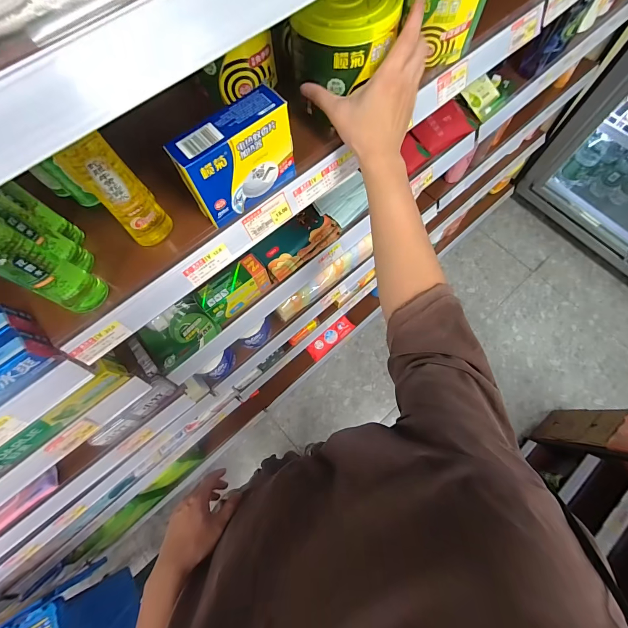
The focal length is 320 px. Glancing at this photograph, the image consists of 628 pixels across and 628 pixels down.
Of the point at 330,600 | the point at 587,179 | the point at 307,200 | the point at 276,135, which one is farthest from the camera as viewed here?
the point at 587,179

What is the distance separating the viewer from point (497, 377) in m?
1.741

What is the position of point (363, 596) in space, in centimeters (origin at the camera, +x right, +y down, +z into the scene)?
(3.8, 21.6, 24.1)

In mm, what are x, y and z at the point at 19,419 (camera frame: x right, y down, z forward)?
(-364, 130, 390)

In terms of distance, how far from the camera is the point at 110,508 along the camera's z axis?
109.9 centimetres

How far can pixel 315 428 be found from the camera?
1679mm

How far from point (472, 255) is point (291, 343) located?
4.739 feet

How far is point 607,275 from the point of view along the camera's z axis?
189.3cm

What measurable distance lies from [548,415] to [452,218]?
1.144 metres

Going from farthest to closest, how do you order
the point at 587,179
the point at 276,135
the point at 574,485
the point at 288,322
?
the point at 587,179, the point at 574,485, the point at 288,322, the point at 276,135

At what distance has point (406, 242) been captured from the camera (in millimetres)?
391

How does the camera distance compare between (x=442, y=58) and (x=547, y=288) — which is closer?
(x=442, y=58)

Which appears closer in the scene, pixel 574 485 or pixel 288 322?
pixel 288 322

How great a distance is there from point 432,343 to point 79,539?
1422 millimetres

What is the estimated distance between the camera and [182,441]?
3.611 ft

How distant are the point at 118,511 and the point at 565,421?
1.927m

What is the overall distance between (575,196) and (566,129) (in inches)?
20.63

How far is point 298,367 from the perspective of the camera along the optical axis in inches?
61.67

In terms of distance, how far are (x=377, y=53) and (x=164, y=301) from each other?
398 millimetres

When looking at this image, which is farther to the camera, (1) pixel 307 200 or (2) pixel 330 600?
(1) pixel 307 200

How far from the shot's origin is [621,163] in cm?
167.2

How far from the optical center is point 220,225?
397 mm

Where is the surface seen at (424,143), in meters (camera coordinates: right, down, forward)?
(0.246, -0.380, 0.703)
